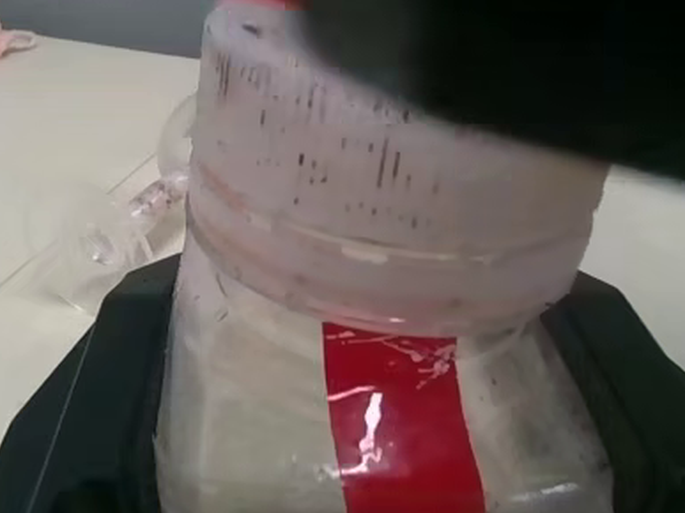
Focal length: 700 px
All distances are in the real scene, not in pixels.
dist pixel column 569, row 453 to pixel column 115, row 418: 4 centimetres
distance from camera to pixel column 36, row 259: 34 centimetres
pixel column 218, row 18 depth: 6 centimetres
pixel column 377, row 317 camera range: 6 centimetres
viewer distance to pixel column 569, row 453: 6 centimetres
